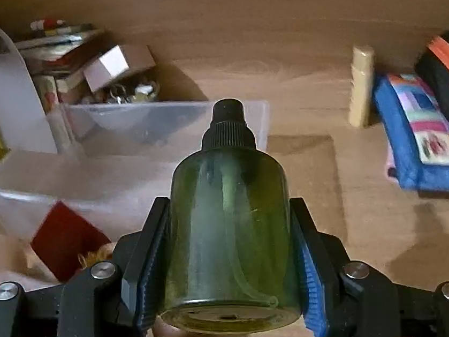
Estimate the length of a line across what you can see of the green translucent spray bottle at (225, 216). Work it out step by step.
Physical size ≈ 3.6 cm
Edges: (170, 211), (292, 224)
Size in the image = √((292 - 170)² + (224 - 211)²) = 123 px
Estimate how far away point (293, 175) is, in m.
0.340
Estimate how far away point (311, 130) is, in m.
0.408
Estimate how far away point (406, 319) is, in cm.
6.1
